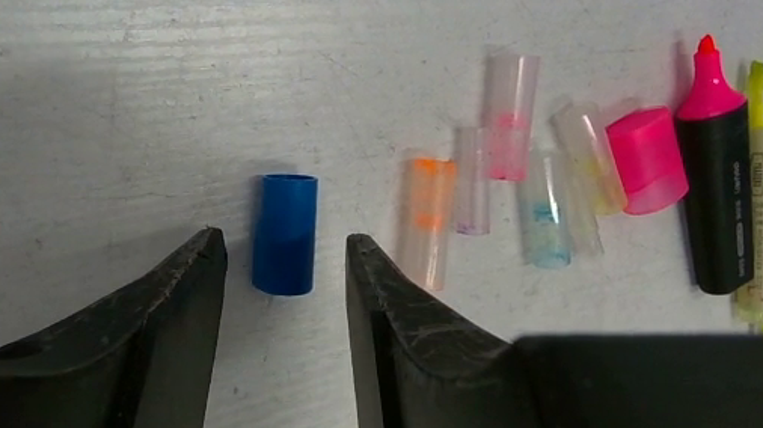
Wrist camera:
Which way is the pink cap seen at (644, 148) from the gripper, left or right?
right
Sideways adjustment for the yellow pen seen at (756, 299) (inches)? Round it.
7 in to the right
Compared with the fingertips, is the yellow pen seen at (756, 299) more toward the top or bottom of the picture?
bottom
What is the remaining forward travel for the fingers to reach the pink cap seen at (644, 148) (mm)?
53 mm
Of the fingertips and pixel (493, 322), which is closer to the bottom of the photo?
pixel (493, 322)
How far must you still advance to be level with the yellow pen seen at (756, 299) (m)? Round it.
0.03 m
